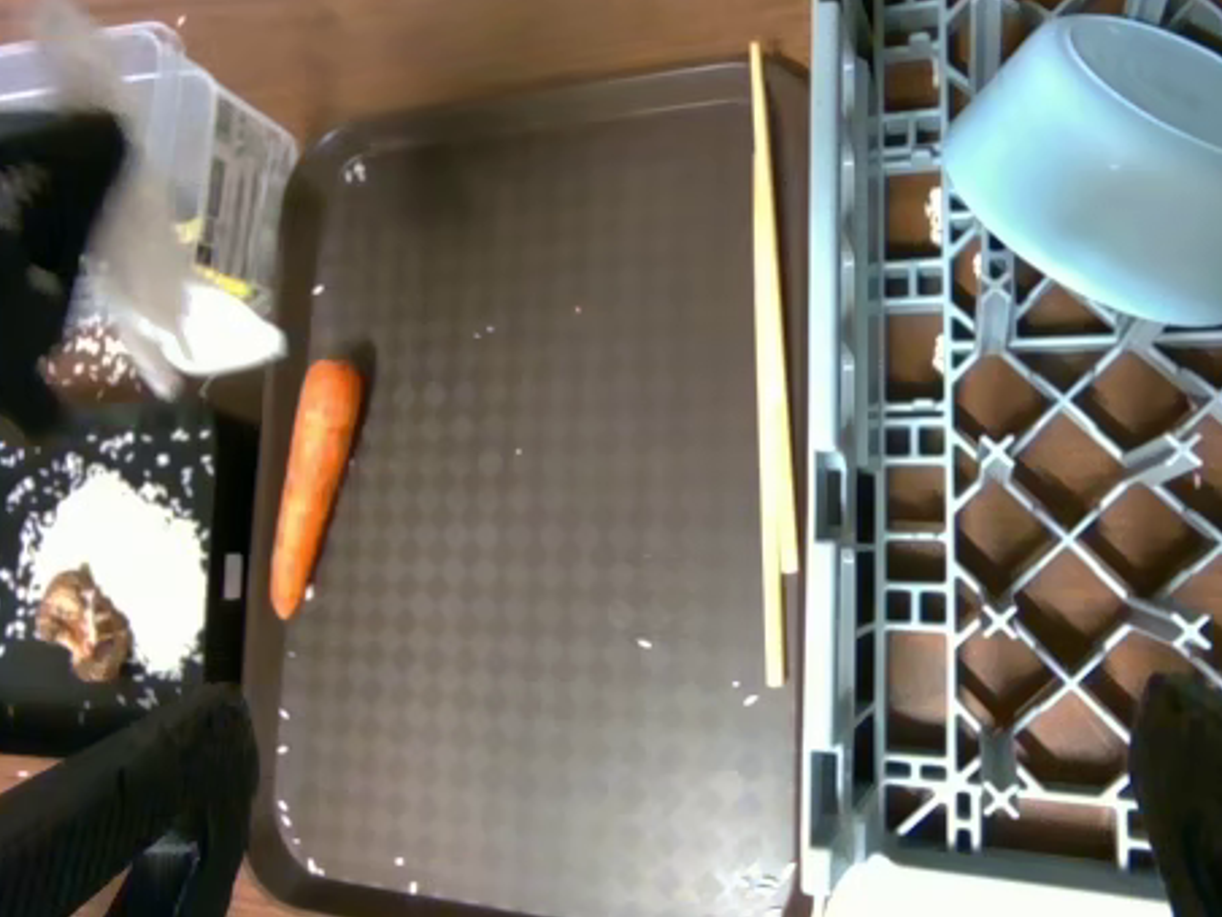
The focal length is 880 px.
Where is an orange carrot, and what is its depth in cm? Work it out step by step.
Position in the image: (331, 396)
Endpoints: (286, 618), (338, 361)
Span in pixels = √((338 - 286)² + (618 - 361)²) = 262 px
Physical span ≈ 13.6 cm
Depth = focal length · physical span / span in pixels = 880 · 13.6 / 262 = 45.7 cm
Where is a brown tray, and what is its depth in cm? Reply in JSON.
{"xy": [528, 734], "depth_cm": 41.0}
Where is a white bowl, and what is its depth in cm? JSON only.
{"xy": [1131, 155], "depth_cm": 24.9}
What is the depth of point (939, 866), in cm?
32.5
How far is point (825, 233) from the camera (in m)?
0.295
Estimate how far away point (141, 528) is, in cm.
49.7
